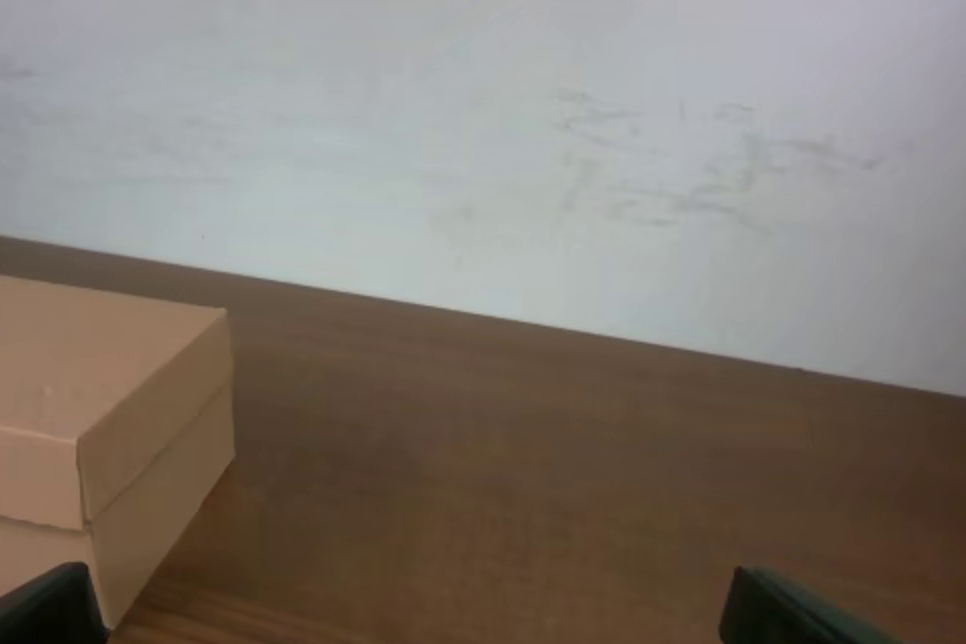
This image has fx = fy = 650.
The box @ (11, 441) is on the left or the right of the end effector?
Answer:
Confirmed: left.
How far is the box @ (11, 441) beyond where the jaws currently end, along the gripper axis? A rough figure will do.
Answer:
0.13 meters forward.
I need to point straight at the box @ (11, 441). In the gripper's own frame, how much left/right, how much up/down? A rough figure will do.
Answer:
It's 0.15 meters left and 0.06 meters down in the gripper's frame.
